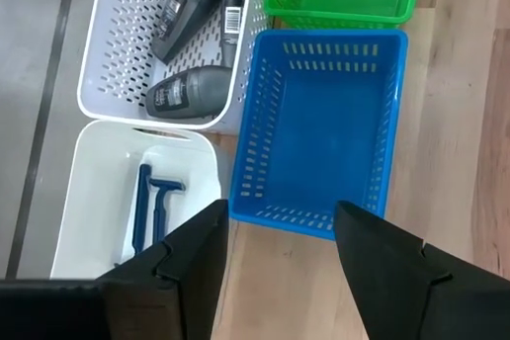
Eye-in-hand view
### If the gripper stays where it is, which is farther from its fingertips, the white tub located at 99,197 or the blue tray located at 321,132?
The white tub

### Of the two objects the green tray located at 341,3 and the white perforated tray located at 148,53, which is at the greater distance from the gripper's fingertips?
The white perforated tray

